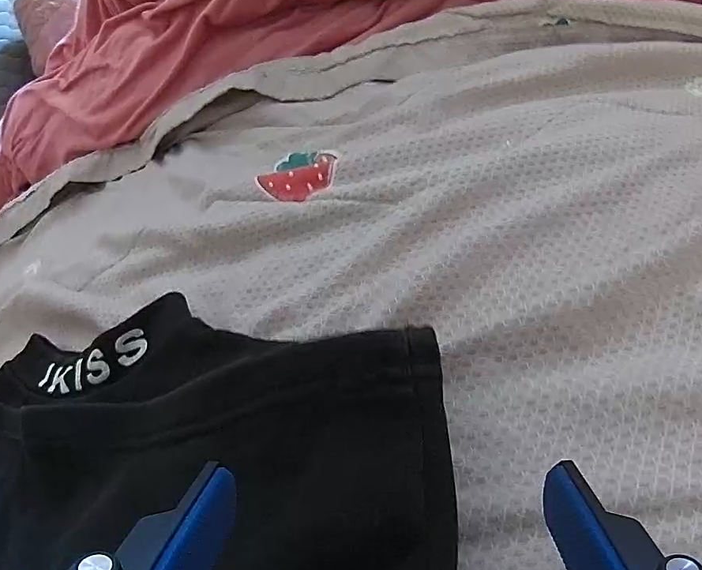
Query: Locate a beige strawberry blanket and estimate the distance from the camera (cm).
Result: (585, 224), 20.0 cm
